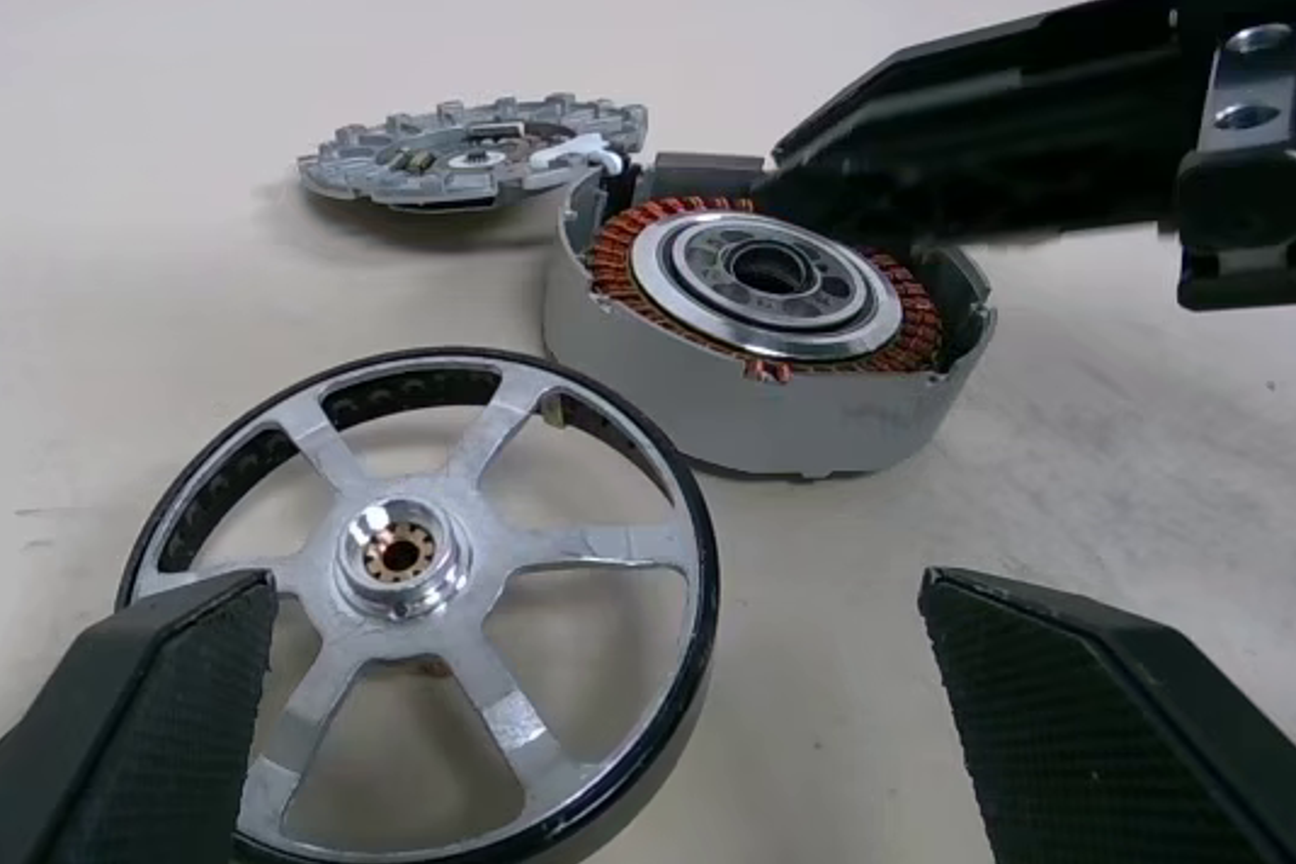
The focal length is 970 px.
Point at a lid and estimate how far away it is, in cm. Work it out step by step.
Pixel: (481, 175)
Endpoints: (299, 169), (642, 140)
Apparent size = sqrt((642 - 299)**2 + (169 - 140)**2) = 344 px
Actual size ~ 8.2 cm
Distance from the camera = focal length * actual size / apparent size = 970 * 8.2 / 344 = 23.1 cm
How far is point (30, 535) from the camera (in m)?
0.153
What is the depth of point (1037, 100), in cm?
15.1
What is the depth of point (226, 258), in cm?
21.5
